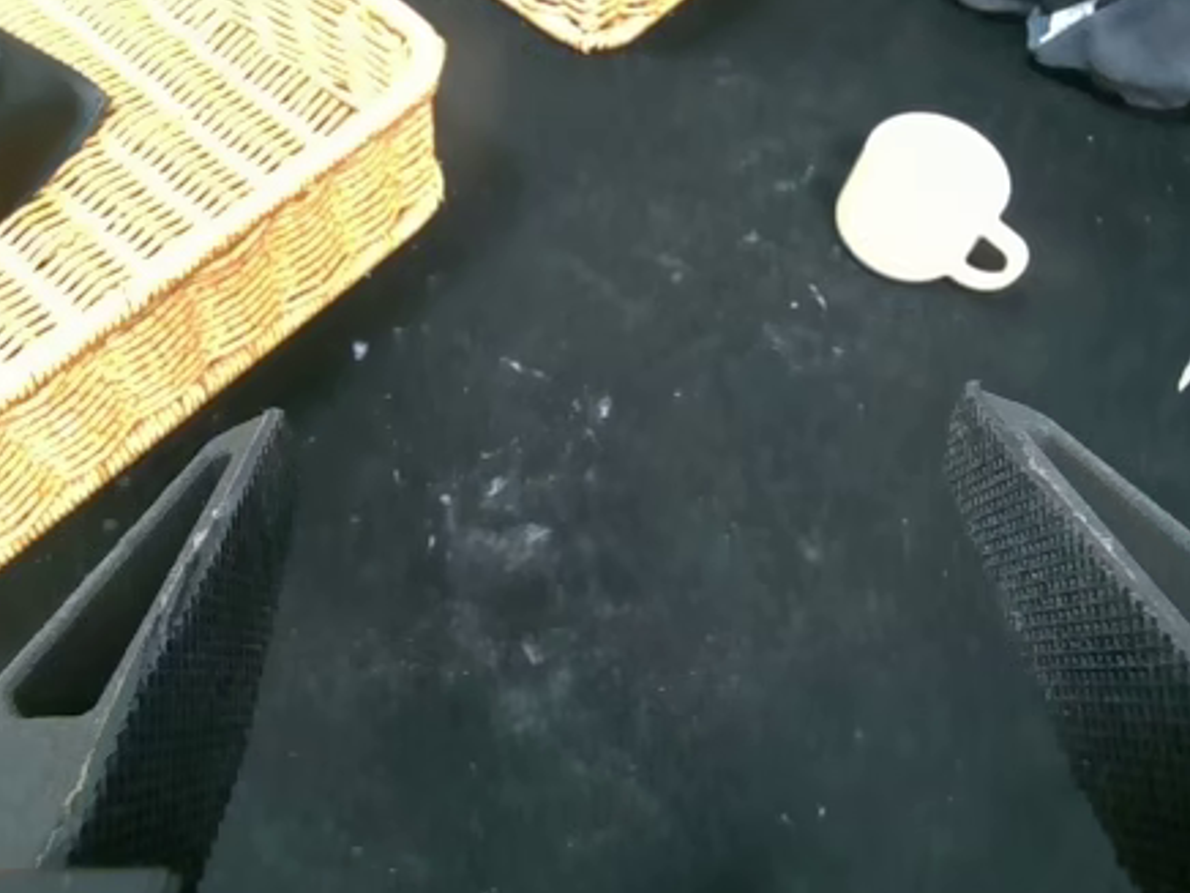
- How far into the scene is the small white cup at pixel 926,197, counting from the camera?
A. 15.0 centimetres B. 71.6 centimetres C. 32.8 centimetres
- C
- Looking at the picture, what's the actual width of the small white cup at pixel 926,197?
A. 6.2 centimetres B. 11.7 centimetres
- A
